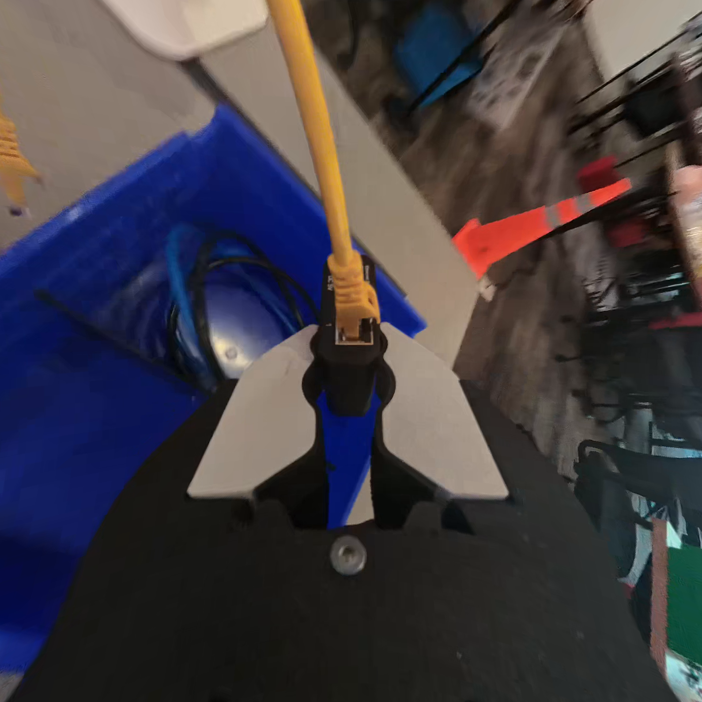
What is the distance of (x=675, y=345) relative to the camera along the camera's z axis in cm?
189.0

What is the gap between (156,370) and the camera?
22.5 cm

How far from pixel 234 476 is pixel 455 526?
0.049 meters

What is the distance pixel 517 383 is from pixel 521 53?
1.786 m

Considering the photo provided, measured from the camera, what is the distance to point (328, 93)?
36.4cm

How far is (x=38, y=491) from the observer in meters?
0.182

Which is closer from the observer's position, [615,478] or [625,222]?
[615,478]

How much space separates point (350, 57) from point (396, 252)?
150.2 centimetres

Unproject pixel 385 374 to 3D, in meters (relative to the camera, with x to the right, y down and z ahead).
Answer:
(0.012, 0.008, 0.099)

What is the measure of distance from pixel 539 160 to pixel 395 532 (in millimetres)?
3498

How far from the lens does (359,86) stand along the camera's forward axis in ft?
4.483

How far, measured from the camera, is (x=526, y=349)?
2.043 meters

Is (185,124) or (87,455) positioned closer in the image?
(87,455)

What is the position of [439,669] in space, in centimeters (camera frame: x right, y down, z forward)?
(1.2, 4.1, 3.8)

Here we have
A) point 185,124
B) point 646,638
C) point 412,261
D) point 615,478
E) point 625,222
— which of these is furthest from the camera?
point 625,222

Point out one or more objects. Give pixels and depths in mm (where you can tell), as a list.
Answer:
- blue bin (114, 265): 185 mm
- orange cone (532, 227): 1440 mm
- small black switch (349, 376): 106 mm
- yellow ethernet cord (317, 133)

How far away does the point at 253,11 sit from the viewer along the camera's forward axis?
30.9cm

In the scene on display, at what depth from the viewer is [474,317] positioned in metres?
1.712
